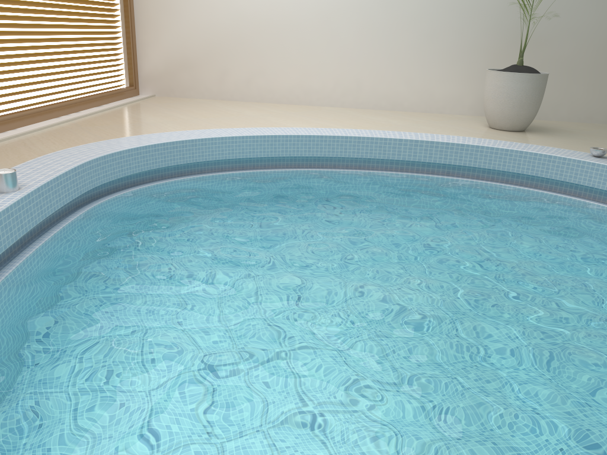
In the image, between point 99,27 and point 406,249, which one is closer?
point 406,249

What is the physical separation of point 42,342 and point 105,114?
13.8 feet

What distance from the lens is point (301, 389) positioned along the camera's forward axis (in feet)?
6.34

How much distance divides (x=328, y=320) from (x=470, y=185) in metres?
2.80

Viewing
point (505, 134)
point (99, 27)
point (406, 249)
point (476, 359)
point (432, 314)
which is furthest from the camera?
point (99, 27)

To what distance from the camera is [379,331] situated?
233cm

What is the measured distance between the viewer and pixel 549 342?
231cm

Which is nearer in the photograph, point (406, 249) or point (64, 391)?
point (64, 391)

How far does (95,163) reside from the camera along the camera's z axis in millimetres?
3667

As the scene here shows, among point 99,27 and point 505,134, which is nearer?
point 505,134

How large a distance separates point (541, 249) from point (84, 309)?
2690 millimetres

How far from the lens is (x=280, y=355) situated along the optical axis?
2.12 meters

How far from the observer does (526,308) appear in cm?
259

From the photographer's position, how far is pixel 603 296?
275cm

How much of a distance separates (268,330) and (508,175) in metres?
3.34

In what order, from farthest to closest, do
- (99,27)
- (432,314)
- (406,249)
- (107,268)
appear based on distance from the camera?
(99,27) → (406,249) → (107,268) → (432,314)

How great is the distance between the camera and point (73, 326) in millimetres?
2256

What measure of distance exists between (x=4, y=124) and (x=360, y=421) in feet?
14.3

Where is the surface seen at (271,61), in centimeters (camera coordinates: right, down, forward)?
(-43, -223, 707)

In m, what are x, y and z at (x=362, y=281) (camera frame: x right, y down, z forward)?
(0.31, 0.29, 2.79)

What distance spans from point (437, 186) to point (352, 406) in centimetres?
308

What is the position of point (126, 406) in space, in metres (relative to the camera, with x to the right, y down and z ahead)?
(-0.61, 0.62, 1.80)

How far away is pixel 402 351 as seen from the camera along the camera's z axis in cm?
220
